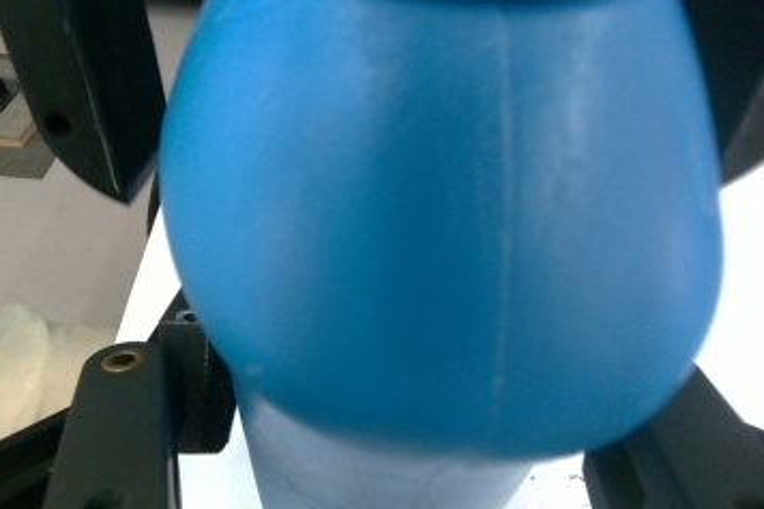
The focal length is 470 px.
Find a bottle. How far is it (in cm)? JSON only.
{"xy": [441, 151], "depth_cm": 4.7}
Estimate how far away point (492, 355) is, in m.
0.051
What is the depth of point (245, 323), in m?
0.056
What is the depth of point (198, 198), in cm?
5.7
